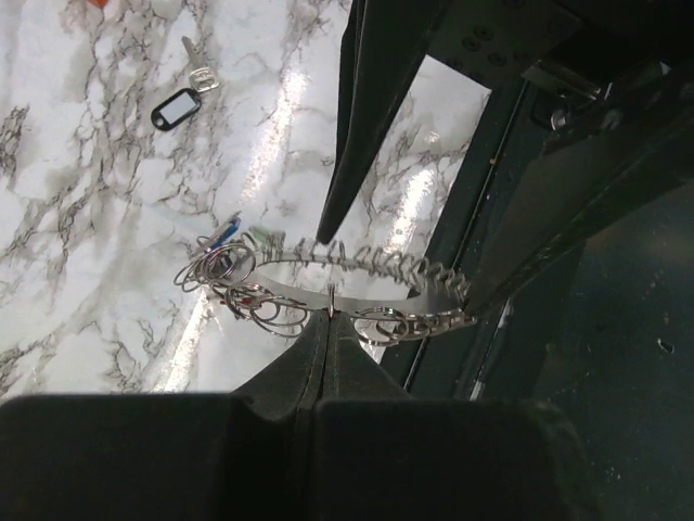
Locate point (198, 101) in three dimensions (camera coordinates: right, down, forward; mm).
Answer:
(-138, -150, 385)

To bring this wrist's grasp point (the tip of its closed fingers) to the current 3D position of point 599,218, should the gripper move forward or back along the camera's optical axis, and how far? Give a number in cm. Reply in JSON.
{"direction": "back", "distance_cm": 3.2}

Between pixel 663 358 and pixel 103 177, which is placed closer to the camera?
pixel 103 177

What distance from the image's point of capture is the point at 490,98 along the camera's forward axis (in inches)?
17.40

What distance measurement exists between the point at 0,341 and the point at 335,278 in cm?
28.8

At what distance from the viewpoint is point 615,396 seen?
0.453 meters

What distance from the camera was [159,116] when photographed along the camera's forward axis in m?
0.378

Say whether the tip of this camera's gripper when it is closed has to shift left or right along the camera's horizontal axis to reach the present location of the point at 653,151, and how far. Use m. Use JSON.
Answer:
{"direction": "right", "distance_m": 0.080}

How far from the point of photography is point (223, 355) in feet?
1.258

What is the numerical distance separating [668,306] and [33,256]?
2.094 feet

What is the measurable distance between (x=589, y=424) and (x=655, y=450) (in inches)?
3.47

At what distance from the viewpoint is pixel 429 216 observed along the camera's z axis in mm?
424

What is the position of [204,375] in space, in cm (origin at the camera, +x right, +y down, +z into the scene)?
(-13.1, 9.8, 38.0)

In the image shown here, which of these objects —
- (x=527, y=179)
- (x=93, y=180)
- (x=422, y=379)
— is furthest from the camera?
(x=422, y=379)

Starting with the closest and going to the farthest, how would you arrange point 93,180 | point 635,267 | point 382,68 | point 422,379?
point 382,68
point 93,180
point 422,379
point 635,267

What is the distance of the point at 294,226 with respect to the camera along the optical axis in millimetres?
399

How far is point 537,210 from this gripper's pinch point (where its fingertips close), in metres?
0.077

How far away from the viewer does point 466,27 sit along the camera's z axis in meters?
0.132

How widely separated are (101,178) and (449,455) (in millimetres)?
417

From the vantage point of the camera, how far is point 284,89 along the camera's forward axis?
0.402 metres

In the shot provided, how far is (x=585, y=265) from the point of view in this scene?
452mm

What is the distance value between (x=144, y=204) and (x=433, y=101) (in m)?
0.294

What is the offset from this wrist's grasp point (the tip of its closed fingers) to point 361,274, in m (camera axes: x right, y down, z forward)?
(0.018, -0.011, 0.260)

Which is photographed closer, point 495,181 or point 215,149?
point 215,149

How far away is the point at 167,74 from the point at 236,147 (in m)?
0.089

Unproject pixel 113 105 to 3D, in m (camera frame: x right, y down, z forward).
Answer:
(-0.210, -0.142, 0.373)
